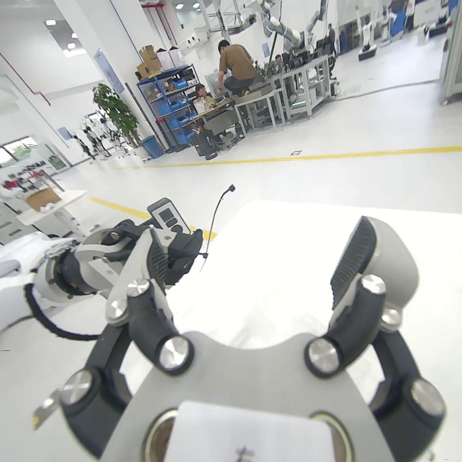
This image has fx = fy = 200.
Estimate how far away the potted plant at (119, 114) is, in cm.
465.5
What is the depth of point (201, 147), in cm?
376.3
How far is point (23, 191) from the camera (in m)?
1.988
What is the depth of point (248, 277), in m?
0.431
